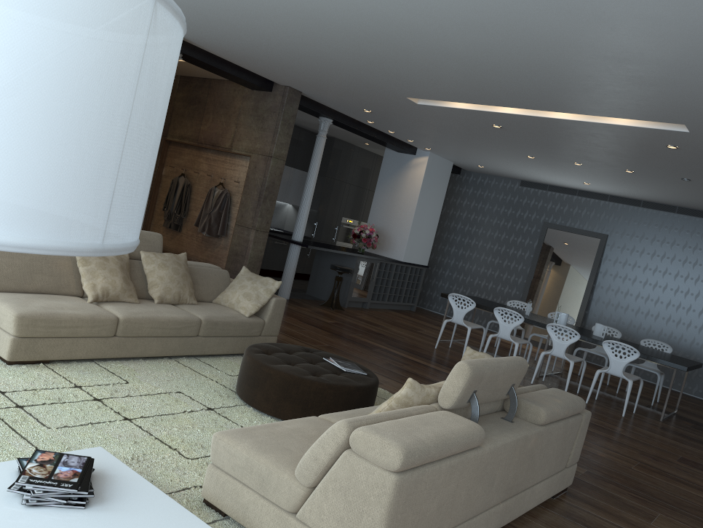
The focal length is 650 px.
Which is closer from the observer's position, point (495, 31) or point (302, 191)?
point (495, 31)

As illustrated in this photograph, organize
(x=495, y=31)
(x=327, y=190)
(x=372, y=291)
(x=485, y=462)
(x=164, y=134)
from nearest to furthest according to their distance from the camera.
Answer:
(x=485, y=462) < (x=495, y=31) < (x=164, y=134) < (x=372, y=291) < (x=327, y=190)

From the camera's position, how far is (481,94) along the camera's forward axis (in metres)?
6.45

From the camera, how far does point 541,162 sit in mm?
9841

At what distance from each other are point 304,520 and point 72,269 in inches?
128

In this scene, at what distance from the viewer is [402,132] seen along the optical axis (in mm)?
10219

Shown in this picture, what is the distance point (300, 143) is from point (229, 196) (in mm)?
4083

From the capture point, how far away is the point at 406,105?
26.2 feet

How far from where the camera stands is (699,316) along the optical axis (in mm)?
10569

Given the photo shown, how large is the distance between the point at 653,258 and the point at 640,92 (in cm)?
673

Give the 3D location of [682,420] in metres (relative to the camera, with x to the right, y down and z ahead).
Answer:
(4.21, 1.99, 8.21)

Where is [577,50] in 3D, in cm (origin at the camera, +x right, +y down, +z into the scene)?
(158, -149, 450)

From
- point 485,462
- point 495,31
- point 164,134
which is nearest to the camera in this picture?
point 485,462

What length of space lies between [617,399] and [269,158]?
18.5ft

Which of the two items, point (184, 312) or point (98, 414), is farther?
point (184, 312)

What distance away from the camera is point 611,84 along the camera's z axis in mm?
5091

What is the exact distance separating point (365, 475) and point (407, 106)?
620 centimetres

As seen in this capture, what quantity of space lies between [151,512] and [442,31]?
383cm

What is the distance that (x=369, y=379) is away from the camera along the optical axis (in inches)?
189

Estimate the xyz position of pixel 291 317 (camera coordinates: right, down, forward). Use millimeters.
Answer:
(-806, 723, 8660)

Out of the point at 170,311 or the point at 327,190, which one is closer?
the point at 170,311

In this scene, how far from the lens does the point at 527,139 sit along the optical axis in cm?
825

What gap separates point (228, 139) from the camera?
9215mm
